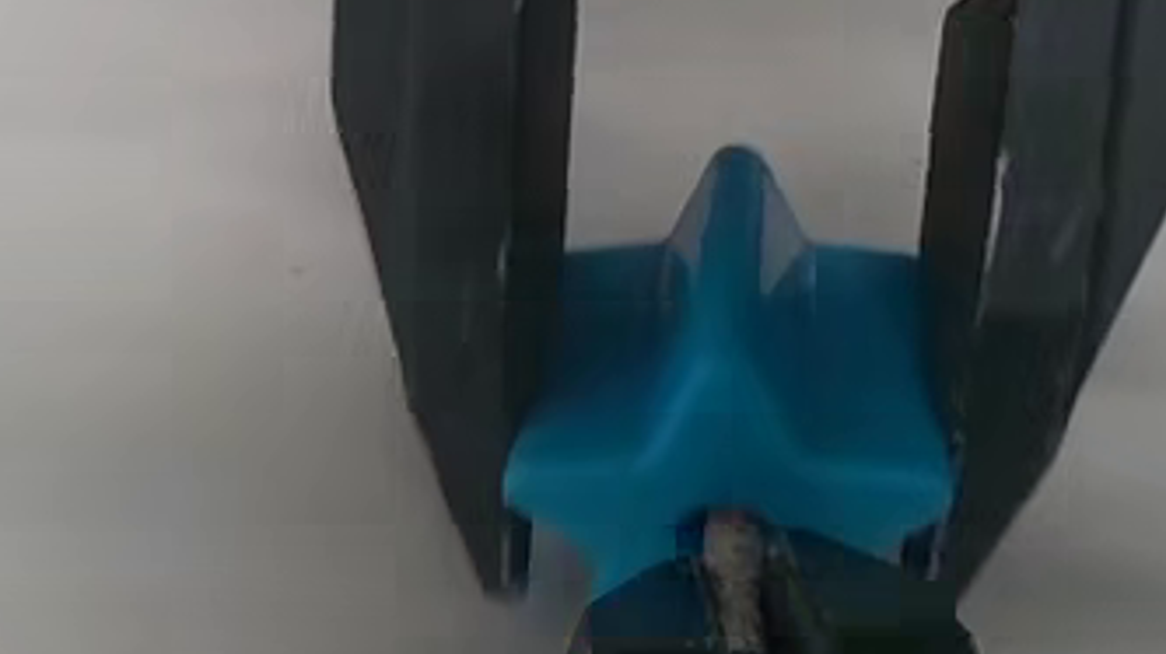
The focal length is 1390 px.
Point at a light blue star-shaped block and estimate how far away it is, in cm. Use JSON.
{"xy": [740, 361], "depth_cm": 9.9}
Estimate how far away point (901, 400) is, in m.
0.103
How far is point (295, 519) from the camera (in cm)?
11.8
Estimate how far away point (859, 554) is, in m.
0.092
